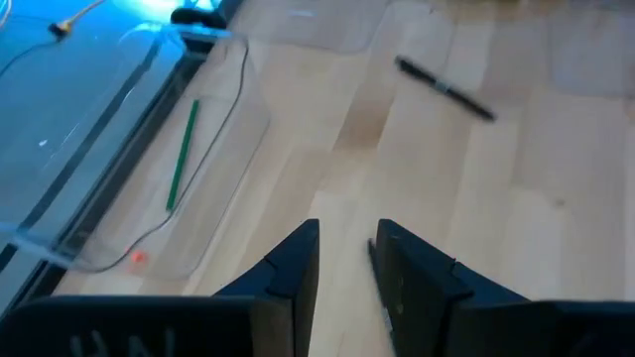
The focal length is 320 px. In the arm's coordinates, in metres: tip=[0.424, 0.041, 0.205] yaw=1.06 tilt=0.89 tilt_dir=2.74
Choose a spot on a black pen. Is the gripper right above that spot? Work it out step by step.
Black pen: pixel (409, 67)
Spot straight below the gripper: (365, 319)
Offset right in the picture ≈ 0.076 m
Offset up in the picture ≈ 0.287 m
Picture right, in the arm's axes = (cos(yaw), sin(yaw)) = (cos(1.06), sin(1.06)) = (0.489, 0.872)
Picture up, in the arm's axes = (-sin(yaw), cos(yaw)) = (-0.872, 0.489)
Move = offset right × picture right + offset up × picture up = 0.076 × (0.489, 0.872) + 0.287 × (-0.872, 0.489) = (-0.213, 0.207) m
Goal = tip + move = (0.424, 0.041) + (-0.213, 0.207) = (0.211, 0.248) m
Length of the move = √((-0.213)² + 0.207²) = 0.297 m
Lined up (within 0.02 m)? 0.297 ≥ 0.02, so no
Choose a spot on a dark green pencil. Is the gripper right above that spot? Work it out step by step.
Dark green pencil: pixel (177, 177)
Spot straight below the gripper: (365, 319)
Offset right in the picture ≈ -0.216 m
Offset up in the picture ≈ 0.164 m
Picture right, in the arm's axes = (cos(yaw), sin(yaw)) = (cos(1.06), sin(1.06)) = (0.489, 0.872)
Picture up, in the arm's axes = (-sin(yaw), cos(yaw)) = (-0.872, 0.489)
Move = offset right × picture right + offset up × picture up = -0.216 × (0.489, 0.872) + 0.164 × (-0.872, 0.489) = (-0.249, -0.108) m
Goal = tip + move = (0.424, 0.041) + (-0.249, -0.108) = (0.175, -0.067) m
Length of the move = √((-0.249)² + (-0.108)²) = 0.271 m
Lined up (within 0.02 m)? 0.271 ≥ 0.02, so no
